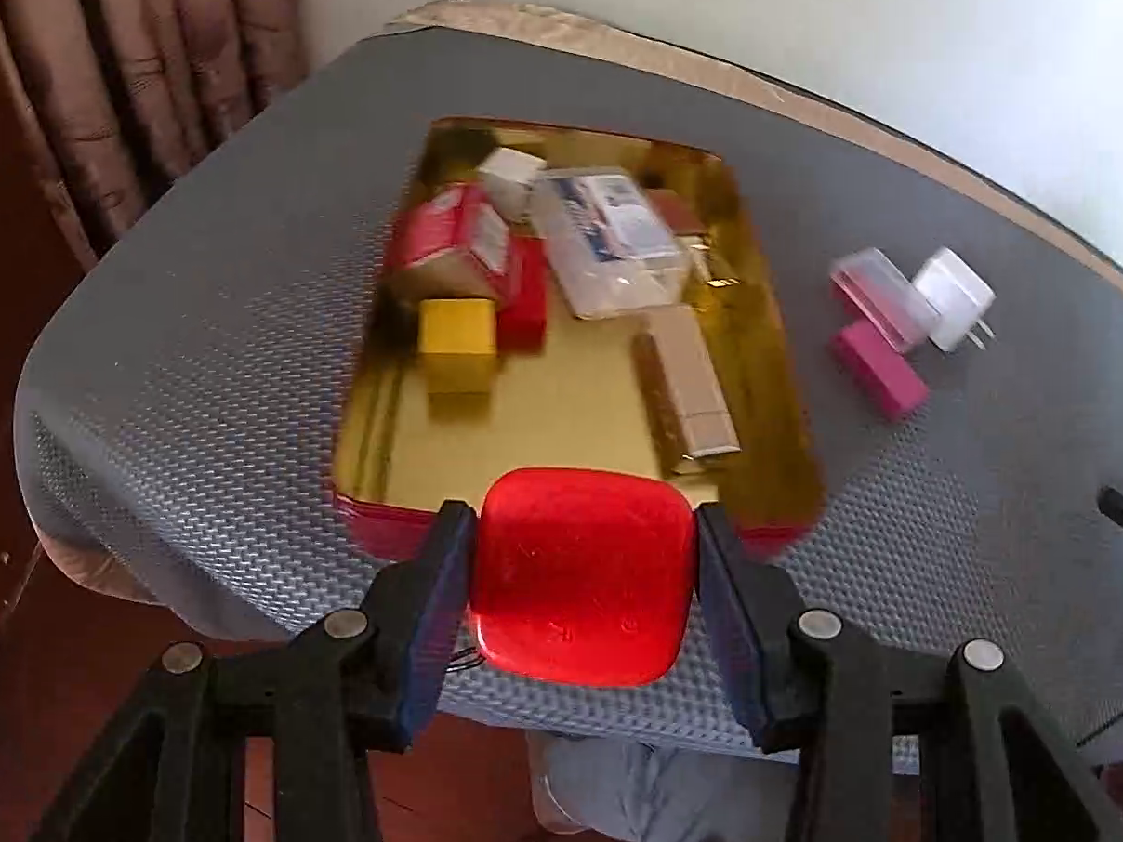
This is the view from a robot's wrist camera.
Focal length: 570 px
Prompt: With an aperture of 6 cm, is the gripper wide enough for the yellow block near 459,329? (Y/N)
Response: Y

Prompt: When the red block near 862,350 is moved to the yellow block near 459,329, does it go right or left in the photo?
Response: left

